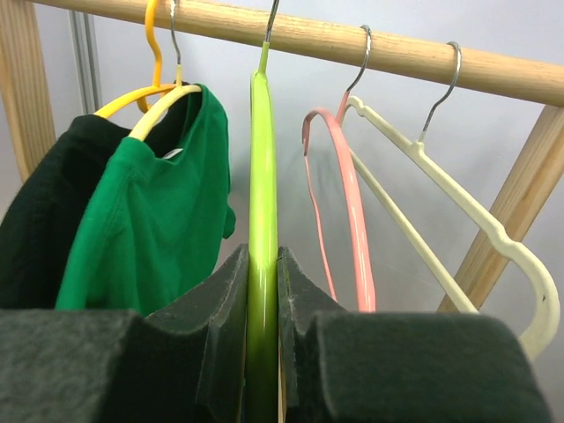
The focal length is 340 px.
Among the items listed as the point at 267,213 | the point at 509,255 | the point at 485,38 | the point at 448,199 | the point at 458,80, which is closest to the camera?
the point at 267,213

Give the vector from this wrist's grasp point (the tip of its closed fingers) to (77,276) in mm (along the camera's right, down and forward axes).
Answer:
(-121, 23, 65)

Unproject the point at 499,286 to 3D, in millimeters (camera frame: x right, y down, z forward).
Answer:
(320, 113, 494)

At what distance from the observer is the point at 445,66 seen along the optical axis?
0.836 ft

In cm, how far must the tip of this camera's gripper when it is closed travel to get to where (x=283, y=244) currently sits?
51.8

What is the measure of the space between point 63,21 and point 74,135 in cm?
59.6

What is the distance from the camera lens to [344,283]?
2.065 feet

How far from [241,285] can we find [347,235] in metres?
0.501

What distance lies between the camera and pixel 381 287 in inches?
23.35

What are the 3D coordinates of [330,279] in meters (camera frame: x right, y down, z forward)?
(0.094, 0.131, 0.638)

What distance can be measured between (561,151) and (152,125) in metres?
0.317

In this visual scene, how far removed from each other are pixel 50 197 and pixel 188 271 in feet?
0.737

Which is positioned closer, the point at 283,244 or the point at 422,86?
the point at 422,86

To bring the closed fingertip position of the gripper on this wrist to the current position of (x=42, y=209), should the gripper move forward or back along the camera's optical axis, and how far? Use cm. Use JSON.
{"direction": "forward", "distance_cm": 6.4}

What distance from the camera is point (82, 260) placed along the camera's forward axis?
0.216 metres

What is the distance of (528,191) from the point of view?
27.4 cm

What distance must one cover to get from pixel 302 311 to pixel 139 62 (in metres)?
0.722

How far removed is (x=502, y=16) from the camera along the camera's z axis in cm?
38.2

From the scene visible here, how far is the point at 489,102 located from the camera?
0.418 m

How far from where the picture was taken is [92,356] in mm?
31

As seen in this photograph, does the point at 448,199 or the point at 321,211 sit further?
the point at 321,211

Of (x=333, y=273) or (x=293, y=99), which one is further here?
(x=333, y=273)

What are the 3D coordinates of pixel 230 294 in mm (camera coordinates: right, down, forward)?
(-13, 23, 90)

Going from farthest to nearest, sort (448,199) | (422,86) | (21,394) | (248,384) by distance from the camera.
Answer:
(448,199) > (422,86) > (248,384) > (21,394)

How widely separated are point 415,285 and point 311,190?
23.2 cm

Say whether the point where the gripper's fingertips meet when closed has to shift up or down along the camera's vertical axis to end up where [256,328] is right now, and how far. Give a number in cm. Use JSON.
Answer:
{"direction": "down", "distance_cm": 1.9}

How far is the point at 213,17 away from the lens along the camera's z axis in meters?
0.284
